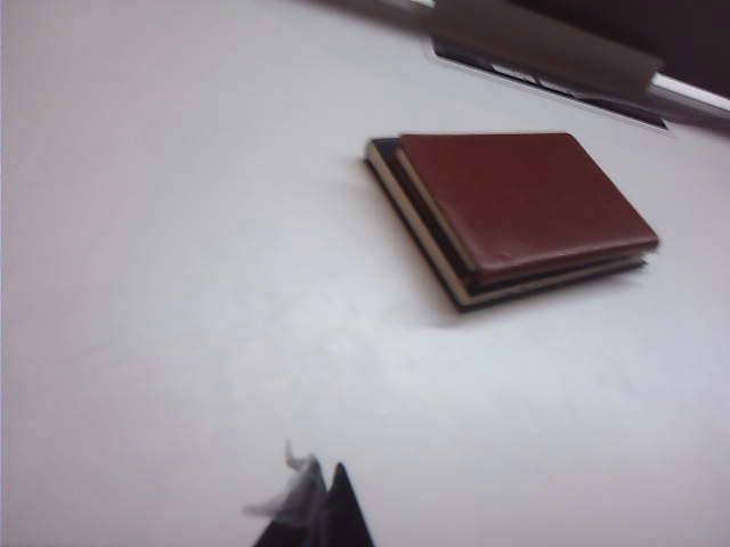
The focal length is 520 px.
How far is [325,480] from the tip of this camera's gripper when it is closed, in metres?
0.21

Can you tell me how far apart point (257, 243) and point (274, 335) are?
7.8cm

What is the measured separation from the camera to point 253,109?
1.536 feet

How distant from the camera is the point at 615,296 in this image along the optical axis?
1.559ft

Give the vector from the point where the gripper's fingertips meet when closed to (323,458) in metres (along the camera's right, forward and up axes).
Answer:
(-0.020, 0.200, -0.067)

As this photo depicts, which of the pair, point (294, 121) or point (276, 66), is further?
point (276, 66)

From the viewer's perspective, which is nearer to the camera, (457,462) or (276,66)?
(457,462)

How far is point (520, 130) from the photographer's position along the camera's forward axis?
613 millimetres

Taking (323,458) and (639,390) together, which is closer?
(323,458)

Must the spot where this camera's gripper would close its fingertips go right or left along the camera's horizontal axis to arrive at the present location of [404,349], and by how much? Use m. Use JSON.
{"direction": "right", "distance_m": 0.030}

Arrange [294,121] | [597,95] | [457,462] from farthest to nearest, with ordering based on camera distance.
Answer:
[597,95], [294,121], [457,462]

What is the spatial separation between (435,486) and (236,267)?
191mm

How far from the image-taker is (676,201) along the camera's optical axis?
63.2cm

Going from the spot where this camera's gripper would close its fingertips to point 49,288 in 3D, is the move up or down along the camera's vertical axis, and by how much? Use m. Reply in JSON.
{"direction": "up", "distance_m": 0.030}

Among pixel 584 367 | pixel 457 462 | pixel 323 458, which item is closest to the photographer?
pixel 323 458

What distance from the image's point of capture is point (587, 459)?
354 mm

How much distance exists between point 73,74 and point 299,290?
10.35 inches

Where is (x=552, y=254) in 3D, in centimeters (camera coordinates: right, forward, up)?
(14.2, 41.3, 1.6)

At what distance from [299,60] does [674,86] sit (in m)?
0.65

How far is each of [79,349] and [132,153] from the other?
16.8cm

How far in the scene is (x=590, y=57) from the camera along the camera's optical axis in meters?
0.76

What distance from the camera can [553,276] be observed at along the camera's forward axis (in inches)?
16.98

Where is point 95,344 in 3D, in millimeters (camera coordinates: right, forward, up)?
(-157, 292, -39)

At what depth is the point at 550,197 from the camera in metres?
0.46

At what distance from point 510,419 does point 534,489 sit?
4.5cm

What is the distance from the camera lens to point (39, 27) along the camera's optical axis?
1.443 ft

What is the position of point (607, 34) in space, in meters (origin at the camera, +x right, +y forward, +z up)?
(0.340, 0.760, 0.352)
